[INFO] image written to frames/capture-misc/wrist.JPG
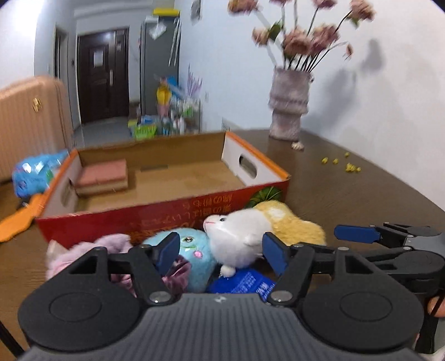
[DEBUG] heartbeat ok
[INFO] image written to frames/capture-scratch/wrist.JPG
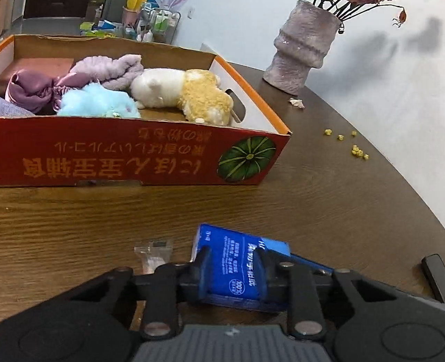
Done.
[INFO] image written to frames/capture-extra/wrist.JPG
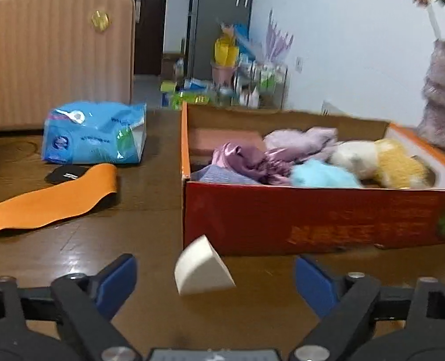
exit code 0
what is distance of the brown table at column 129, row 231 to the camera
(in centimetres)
29.1 centimeters
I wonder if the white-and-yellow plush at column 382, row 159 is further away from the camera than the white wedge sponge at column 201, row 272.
yes
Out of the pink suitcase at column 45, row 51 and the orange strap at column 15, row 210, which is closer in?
the orange strap
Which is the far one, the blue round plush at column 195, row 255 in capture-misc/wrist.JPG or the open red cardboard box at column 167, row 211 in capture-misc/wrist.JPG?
the open red cardboard box
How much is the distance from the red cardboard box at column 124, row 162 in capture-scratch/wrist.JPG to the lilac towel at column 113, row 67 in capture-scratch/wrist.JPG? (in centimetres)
16.6 centimeters
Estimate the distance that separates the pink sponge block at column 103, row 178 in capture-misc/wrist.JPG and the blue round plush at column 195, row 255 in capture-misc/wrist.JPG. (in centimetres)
23.5 centimeters
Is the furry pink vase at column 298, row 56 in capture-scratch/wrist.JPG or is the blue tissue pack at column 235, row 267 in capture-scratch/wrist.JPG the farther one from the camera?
the furry pink vase
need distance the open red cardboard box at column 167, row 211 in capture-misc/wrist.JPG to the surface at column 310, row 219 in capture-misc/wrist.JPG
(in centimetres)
21.7 centimeters
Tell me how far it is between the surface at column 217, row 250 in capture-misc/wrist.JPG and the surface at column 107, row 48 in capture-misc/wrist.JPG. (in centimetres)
486.4 centimeters
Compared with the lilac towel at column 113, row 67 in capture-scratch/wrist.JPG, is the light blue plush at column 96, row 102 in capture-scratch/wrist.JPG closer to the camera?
yes
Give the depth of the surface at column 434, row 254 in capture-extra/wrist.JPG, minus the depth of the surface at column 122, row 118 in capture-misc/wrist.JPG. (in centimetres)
-365.9 centimeters
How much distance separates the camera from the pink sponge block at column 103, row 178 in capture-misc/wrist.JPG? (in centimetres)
32.1 centimeters
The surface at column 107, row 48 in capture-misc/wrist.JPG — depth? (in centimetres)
320.0 centimeters
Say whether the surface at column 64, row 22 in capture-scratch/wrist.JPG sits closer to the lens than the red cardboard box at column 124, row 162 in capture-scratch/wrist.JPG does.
no
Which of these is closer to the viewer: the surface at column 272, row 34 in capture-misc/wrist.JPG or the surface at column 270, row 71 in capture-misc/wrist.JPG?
the surface at column 272, row 34 in capture-misc/wrist.JPG
